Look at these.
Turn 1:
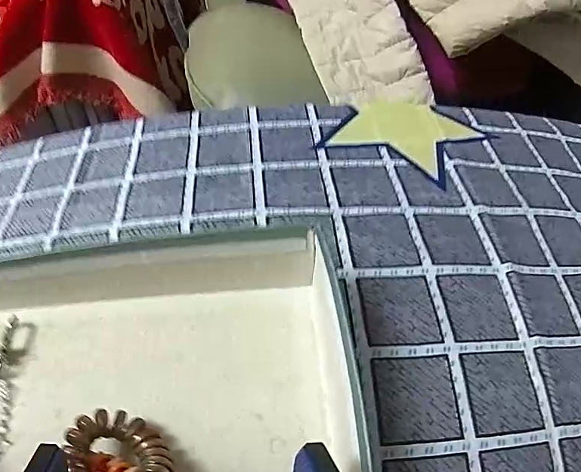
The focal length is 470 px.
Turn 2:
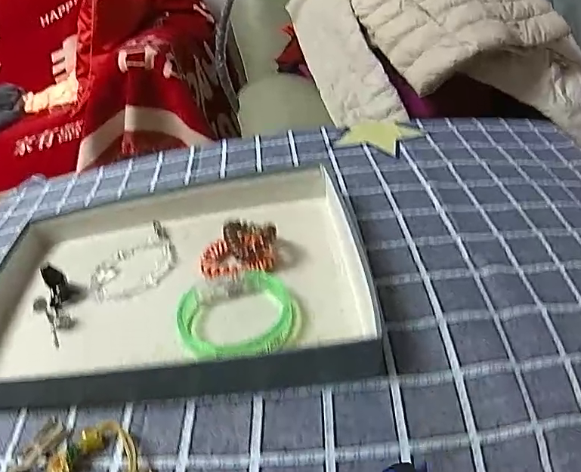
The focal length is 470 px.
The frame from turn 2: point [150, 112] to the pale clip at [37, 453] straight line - 35 inches
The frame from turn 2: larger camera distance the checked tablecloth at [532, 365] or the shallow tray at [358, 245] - the shallow tray
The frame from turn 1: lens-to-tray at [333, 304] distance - 6 inches
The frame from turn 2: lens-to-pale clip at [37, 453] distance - 9 inches
